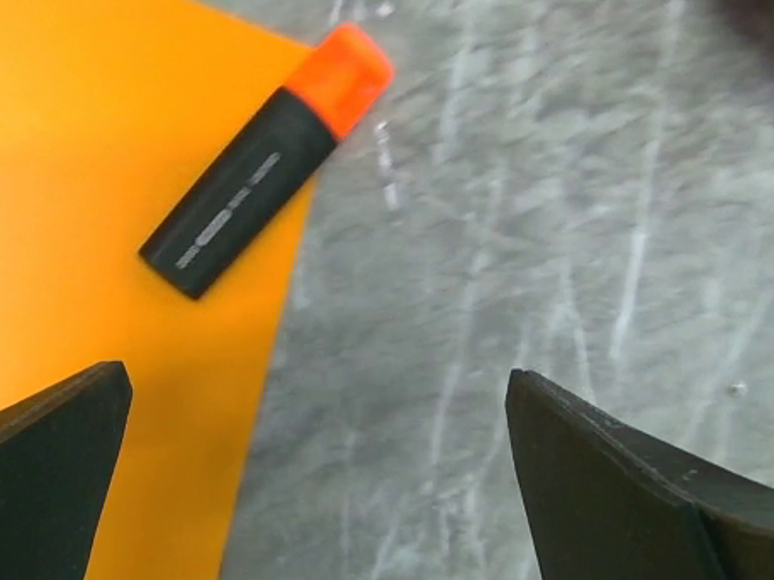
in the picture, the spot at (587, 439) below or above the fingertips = below
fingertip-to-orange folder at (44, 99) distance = 12.8 cm
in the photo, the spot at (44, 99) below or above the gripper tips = above
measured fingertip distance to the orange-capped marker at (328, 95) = 11.1 cm
